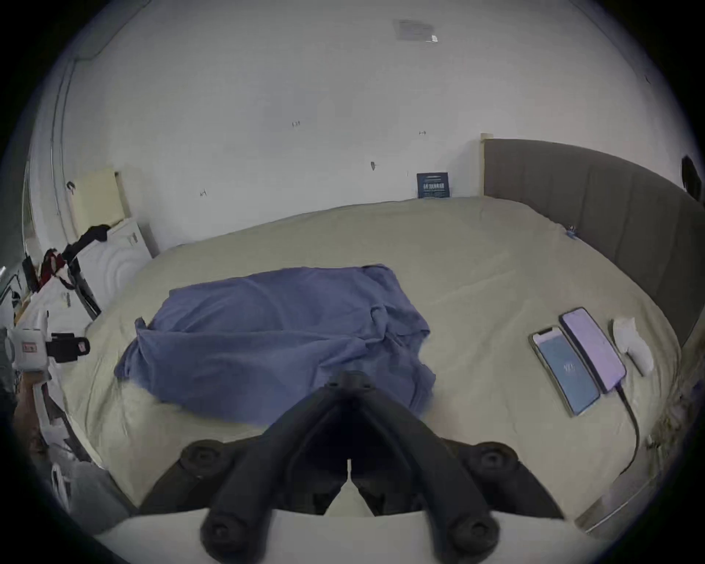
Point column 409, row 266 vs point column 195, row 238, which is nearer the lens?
point column 409, row 266
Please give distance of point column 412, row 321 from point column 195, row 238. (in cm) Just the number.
142.1
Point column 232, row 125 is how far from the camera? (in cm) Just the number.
76.4
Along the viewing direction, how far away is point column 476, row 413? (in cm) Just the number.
17.6
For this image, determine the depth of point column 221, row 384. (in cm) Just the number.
20.5
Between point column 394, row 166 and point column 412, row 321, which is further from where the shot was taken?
point column 394, row 166
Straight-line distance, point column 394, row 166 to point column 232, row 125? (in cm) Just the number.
88.7
